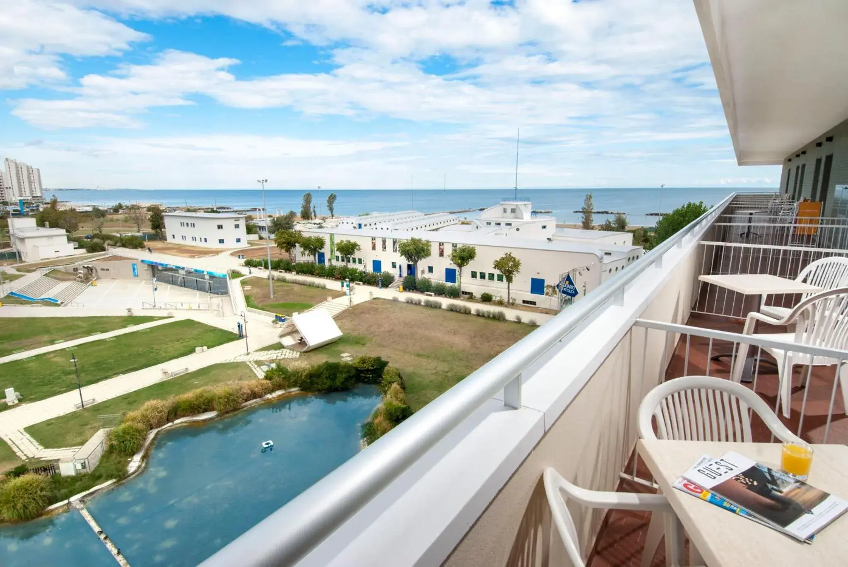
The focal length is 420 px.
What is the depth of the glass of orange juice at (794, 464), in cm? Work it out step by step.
Edges: (799, 444), (799, 479)
Real size ≈ 8.7 cm
Size in the image = 479 - 444 = 35 px
Distance from the camera = focal length · real size / size in the image = 420 · 8.7 / 35 = 104.4 cm
